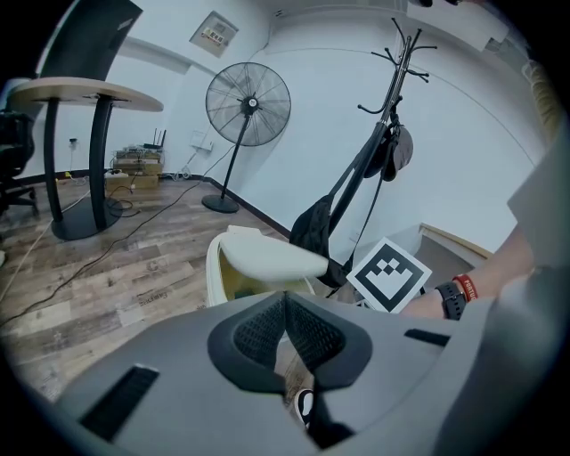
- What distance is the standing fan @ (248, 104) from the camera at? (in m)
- Maybe 1.006 metres.
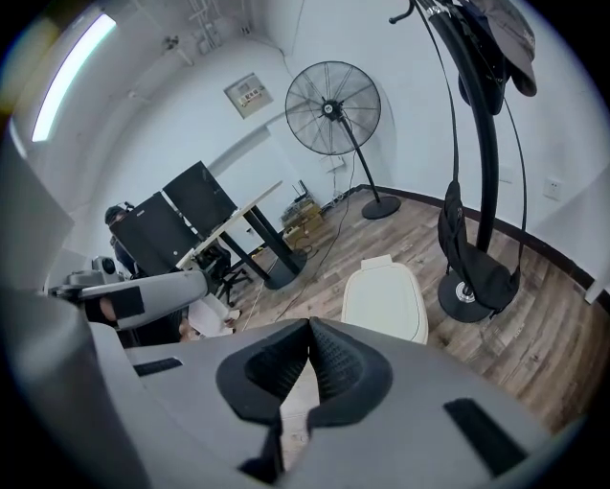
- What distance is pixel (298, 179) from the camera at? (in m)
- Maybe 2.190 metres.
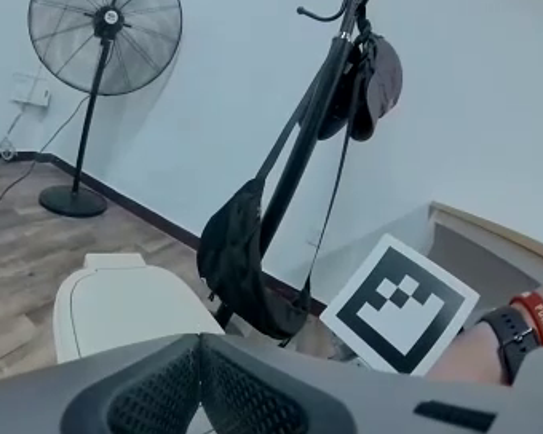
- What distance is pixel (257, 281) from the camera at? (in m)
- Maybe 0.500 metres.
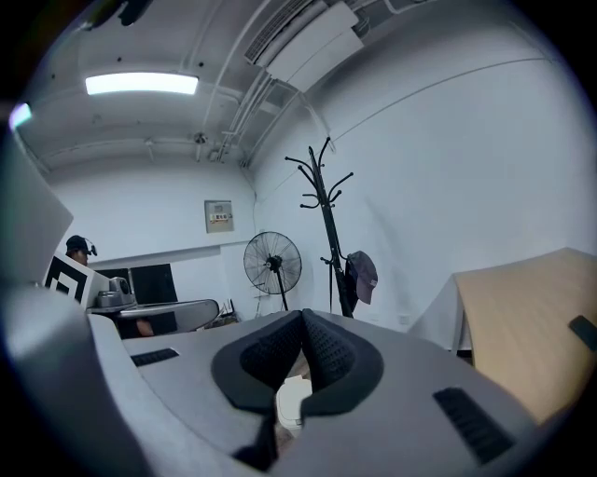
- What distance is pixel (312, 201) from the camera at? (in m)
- Maybe 1.783 metres.
